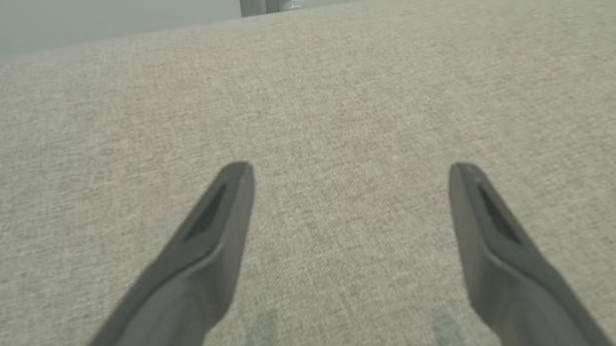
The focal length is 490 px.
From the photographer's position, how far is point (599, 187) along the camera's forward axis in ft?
0.514

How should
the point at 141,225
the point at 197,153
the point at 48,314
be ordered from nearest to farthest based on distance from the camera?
the point at 48,314 → the point at 141,225 → the point at 197,153

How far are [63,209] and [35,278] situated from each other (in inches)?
1.04

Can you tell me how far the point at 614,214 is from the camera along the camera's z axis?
0.147 m

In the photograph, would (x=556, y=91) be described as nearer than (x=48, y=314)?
No

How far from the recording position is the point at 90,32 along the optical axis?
22.03 inches

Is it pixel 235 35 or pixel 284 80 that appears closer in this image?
pixel 284 80

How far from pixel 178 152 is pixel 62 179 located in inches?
1.51

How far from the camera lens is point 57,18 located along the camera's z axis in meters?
0.540

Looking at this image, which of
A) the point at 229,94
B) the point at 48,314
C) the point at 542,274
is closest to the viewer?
the point at 542,274

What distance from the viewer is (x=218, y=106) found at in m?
0.198

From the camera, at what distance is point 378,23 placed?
0.848ft

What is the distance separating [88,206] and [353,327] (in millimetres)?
92

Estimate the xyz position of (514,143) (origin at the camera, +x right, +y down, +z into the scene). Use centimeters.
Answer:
(7.5, -1.1, 17.4)

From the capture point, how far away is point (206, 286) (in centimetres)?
8.4

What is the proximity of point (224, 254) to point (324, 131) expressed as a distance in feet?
0.332

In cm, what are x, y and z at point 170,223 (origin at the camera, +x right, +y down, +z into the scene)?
(-4.1, 1.5, 15.1)

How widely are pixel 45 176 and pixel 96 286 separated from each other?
0.055 m

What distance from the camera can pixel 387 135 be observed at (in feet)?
0.585

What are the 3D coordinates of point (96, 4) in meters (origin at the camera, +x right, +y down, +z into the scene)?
(-0.233, -0.187, 0.546)

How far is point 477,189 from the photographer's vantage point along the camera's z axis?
9.7 cm

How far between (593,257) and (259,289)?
0.094m
